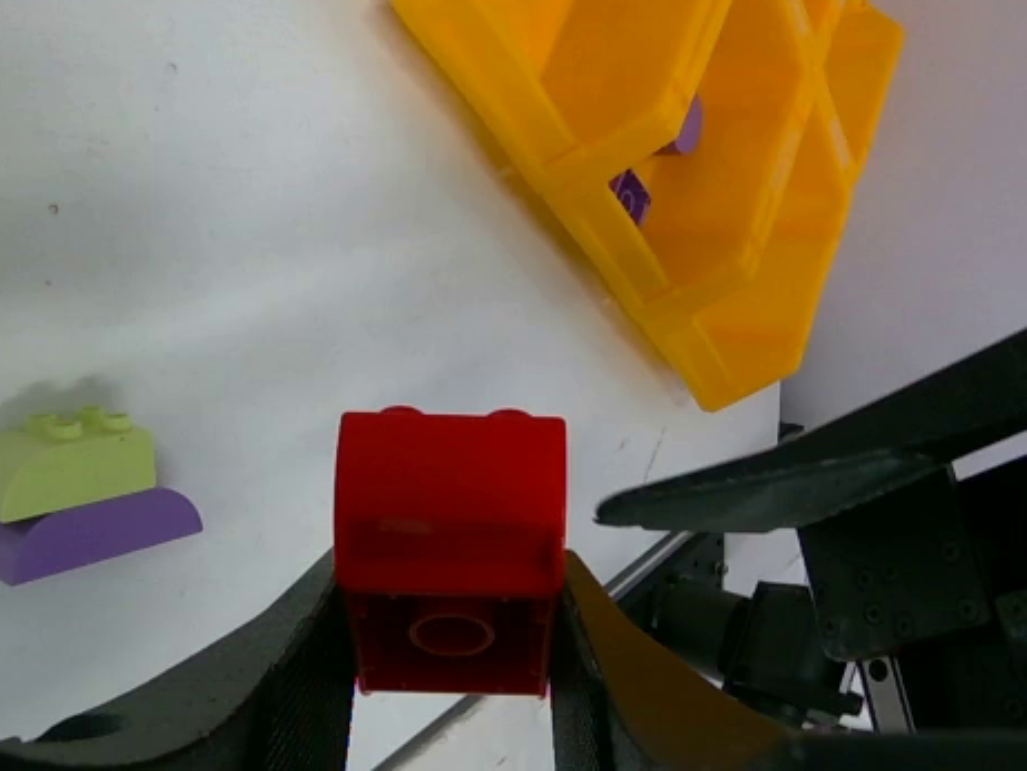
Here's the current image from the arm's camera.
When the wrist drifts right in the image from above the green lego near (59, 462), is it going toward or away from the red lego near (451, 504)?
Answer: Toward.
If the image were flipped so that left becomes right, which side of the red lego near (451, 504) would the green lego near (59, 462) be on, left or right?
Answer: Right.
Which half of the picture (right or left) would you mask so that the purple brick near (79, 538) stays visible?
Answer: Right.
